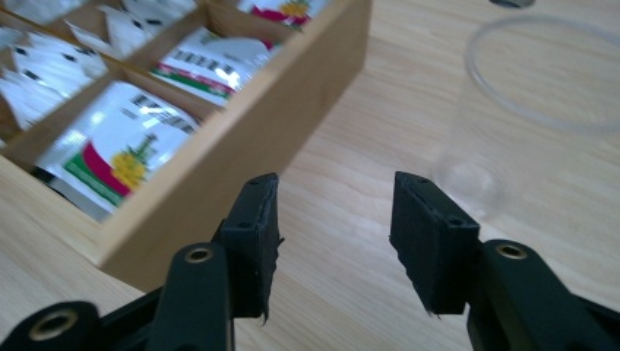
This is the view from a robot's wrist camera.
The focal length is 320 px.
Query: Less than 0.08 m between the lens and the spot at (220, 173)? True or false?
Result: false
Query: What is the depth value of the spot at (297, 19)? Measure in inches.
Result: 7.6 in
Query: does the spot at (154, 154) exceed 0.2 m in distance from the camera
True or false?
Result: false
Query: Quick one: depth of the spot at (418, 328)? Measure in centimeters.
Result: 16.3 cm
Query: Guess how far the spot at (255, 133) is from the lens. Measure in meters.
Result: 0.162 m
